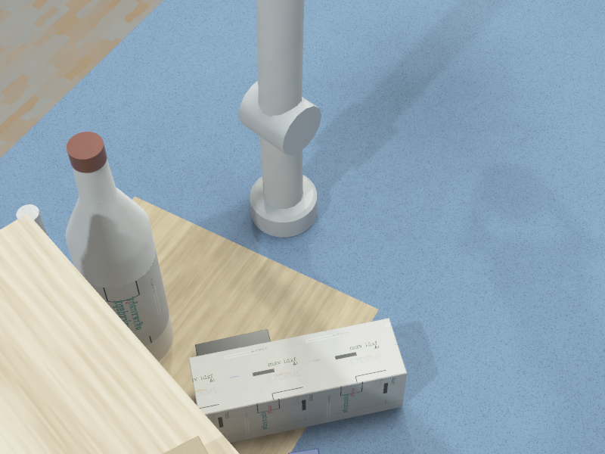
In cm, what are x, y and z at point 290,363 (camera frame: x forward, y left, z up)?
(97.9, 1.2, -12.9)

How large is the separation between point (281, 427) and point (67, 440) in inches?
14.09

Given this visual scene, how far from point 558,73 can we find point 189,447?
0.835 meters

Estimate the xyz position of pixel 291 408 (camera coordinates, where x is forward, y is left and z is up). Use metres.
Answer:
(0.977, 0.010, -0.172)

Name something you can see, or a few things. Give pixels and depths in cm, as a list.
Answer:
- bottle (116, 247): 90.0 cm

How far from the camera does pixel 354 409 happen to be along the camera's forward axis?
1007 millimetres

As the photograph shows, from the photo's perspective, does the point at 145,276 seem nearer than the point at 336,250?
Yes

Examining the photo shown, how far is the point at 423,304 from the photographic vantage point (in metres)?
1.099

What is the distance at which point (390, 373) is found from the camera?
3.186 feet

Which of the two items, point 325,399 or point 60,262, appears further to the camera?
point 325,399

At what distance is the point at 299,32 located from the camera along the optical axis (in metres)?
0.947

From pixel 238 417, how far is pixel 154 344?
126 mm

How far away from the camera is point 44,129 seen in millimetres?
1256

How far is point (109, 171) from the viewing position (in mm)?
862

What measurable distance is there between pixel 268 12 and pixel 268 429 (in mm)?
394

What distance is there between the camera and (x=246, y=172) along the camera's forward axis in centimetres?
121.2

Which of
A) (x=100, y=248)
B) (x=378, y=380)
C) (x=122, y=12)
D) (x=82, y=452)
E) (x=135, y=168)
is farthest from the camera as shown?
(x=122, y=12)

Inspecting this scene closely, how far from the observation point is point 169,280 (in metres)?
1.121
